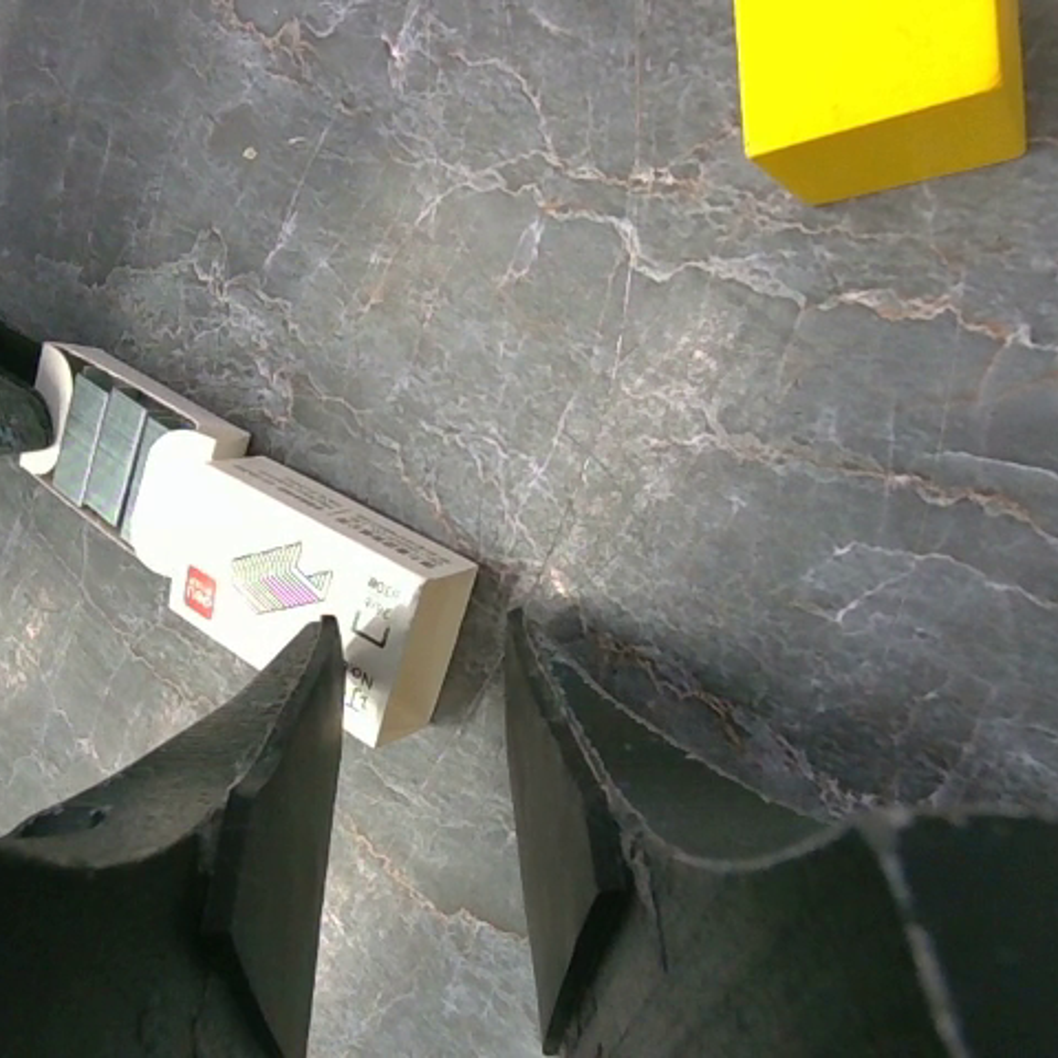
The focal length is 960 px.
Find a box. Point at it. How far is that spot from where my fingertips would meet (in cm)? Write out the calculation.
Where the fingertips would meet: at (421, 639), depth ≈ 15.0 cm
Box: at (276, 556), depth ≈ 16.3 cm
Ahead = object depth − fingertip depth = 16.3 − 15.0 = 1.3 cm
Right of the fingertips ≈ -2.5 cm
Down from the fingertips ≈ -1.3 cm
Total distance = √(ahead² + right² + down²) = √(1.3² + (-2.5)² + (-1.3)²) = 3.1 cm
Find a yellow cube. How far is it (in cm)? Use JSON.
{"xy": [880, 78], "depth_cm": 9.7}
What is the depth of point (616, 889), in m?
0.06
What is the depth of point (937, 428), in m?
0.12
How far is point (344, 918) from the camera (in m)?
0.18
